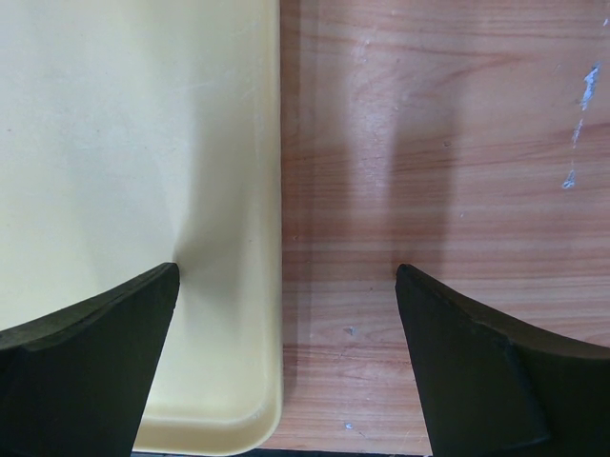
The wooden table seen at (429,143) closer than 200 millimeters to the lens?
[a] Yes
[b] No

[a]

Would you say the spot at pixel (210,35) or the spot at pixel (180,208) is farther from the camera?
[a] the spot at pixel (180,208)
[b] the spot at pixel (210,35)

[a]

For the spot at pixel (328,270) and the spot at pixel (56,419), which is farther from the camera?
[a] the spot at pixel (56,419)
[b] the spot at pixel (328,270)

[b]

If I'm looking through this camera, how far away is the spot at pixel (489,377)?
[a] 78 millimeters
[b] 47 millimeters

[a]

Q: distance between the spot at pixel (350,53) and the wooden table seen at (429,143)?
[a] 91 millimeters
[b] 19 millimeters
[c] 41 millimeters

[c]

